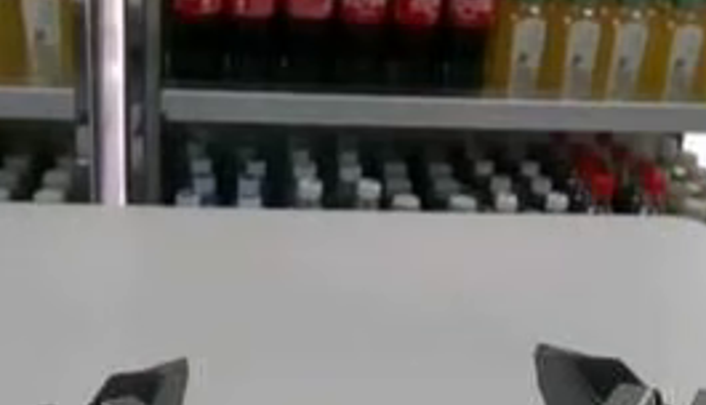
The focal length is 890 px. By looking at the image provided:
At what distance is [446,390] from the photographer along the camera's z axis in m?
0.449

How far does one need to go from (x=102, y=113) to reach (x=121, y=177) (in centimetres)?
8.0

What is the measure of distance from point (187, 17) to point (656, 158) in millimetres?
786

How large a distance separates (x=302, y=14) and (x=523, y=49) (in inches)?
11.76

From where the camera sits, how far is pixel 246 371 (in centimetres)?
44.7

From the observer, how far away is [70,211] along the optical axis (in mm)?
598

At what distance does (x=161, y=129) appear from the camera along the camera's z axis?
3.617ft

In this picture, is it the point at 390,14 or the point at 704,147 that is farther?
the point at 704,147

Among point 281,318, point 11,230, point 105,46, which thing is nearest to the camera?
point 281,318

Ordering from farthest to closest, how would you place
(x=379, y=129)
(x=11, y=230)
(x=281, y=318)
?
(x=379, y=129), (x=11, y=230), (x=281, y=318)

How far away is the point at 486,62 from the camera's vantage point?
120.1 centimetres

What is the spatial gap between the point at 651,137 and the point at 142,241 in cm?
109.4

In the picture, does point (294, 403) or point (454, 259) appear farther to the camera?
point (454, 259)

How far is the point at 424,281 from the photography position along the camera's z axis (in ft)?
1.807

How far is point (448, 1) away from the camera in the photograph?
1146mm

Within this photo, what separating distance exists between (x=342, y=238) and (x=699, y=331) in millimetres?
230

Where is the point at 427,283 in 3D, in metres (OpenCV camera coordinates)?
(0.046, 0.050, 0.548)

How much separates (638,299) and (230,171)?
0.860m

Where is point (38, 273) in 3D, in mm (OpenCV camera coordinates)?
(-185, 41, 519)

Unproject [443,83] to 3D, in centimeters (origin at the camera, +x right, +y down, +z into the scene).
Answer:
(12.1, -16.0, 119.2)

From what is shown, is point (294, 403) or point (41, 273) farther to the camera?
point (41, 273)

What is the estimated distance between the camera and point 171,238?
57.3 centimetres

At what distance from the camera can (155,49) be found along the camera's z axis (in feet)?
3.543
